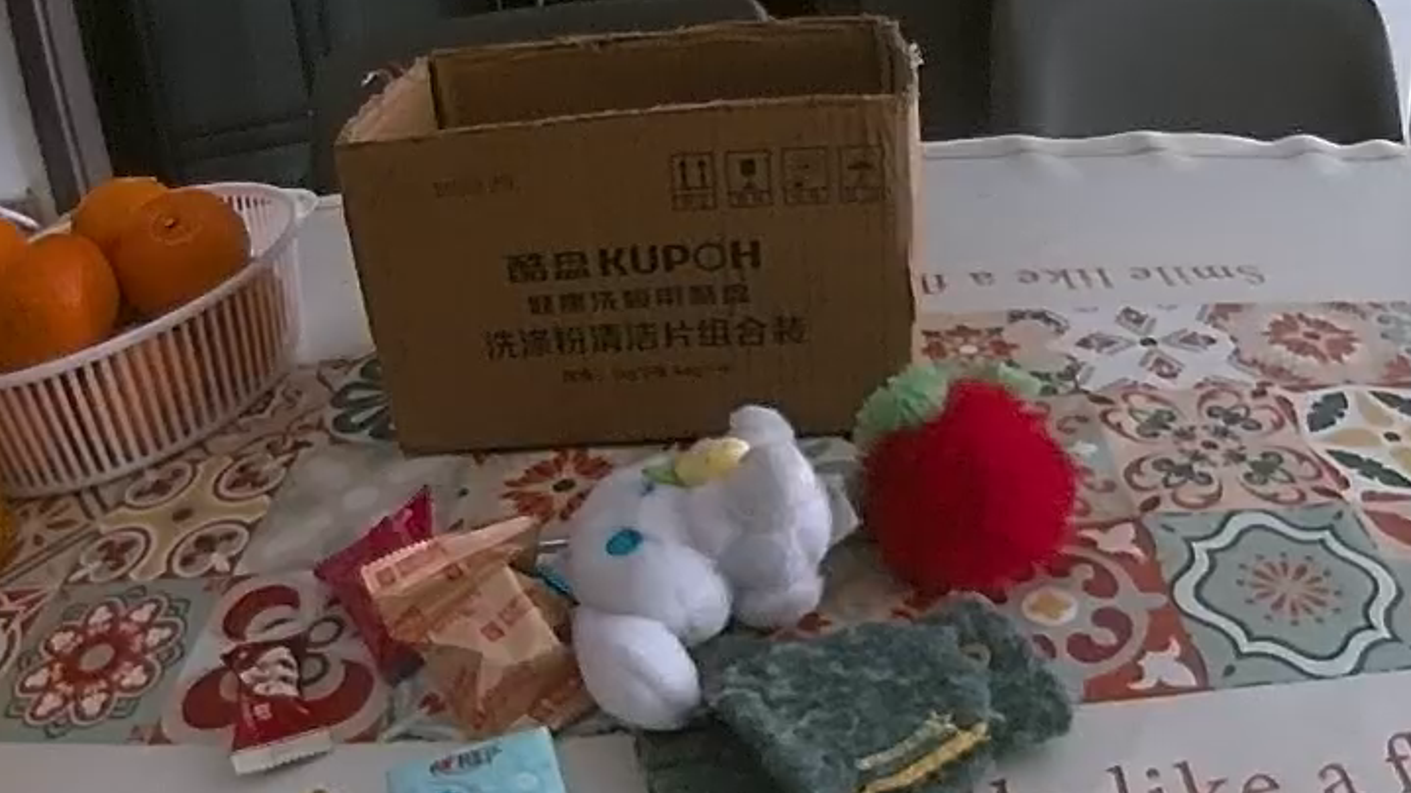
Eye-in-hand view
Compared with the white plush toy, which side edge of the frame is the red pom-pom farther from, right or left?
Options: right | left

left

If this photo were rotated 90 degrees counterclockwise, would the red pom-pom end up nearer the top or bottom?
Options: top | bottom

top

